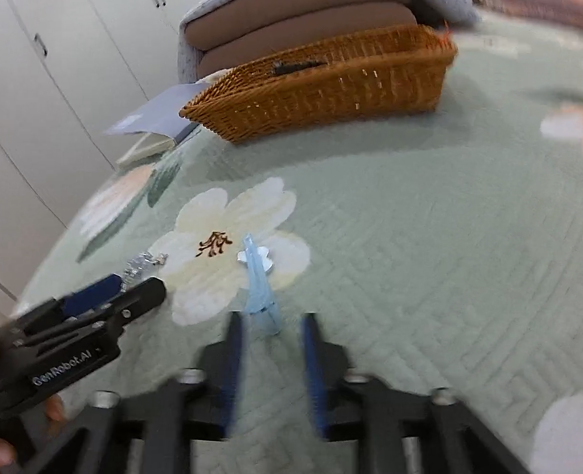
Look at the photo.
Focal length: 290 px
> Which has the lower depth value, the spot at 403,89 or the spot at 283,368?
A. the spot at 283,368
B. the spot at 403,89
A. the spot at 283,368
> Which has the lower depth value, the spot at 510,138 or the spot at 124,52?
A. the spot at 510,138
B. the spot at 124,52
A. the spot at 510,138
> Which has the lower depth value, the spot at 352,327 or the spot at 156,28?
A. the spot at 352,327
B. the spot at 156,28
A. the spot at 352,327
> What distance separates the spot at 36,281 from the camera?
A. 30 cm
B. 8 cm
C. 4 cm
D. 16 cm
A. 30 cm
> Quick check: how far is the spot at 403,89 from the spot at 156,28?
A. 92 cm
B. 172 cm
B. 172 cm
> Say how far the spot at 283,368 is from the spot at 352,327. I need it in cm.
4 cm
